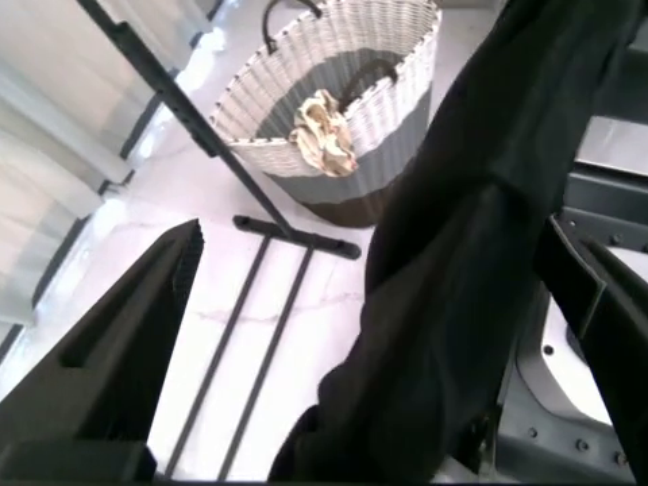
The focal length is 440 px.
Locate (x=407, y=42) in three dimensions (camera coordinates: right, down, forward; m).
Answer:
(0.194, -0.466, 1.001)

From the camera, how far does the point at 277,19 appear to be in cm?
171.7

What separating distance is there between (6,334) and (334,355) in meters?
1.048

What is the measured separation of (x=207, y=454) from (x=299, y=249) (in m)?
0.577

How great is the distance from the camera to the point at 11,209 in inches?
52.04

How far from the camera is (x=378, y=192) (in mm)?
1068

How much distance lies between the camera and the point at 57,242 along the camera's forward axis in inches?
57.10

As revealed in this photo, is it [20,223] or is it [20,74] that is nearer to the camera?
[20,74]

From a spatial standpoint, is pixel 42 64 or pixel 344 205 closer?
pixel 344 205

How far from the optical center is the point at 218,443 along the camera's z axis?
107.7cm

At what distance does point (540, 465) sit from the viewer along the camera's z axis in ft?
1.010

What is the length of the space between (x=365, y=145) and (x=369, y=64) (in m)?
0.319

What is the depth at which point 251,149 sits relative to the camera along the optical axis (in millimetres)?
865

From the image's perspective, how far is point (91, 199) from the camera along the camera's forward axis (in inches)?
57.64

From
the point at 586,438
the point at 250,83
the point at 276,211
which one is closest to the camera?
the point at 586,438

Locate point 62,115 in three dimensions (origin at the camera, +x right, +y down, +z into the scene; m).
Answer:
(-0.766, -0.376, 1.287)

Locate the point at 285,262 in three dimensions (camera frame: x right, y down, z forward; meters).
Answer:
(-0.106, 0.056, 1.240)

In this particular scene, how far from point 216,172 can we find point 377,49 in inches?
26.63

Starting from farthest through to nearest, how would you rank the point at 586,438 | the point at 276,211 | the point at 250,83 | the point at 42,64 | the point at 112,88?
the point at 112,88
the point at 42,64
the point at 276,211
the point at 250,83
the point at 586,438

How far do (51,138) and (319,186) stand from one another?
0.891m

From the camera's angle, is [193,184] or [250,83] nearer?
[250,83]

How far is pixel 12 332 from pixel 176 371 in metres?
0.604

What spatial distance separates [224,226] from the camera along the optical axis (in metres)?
1.356
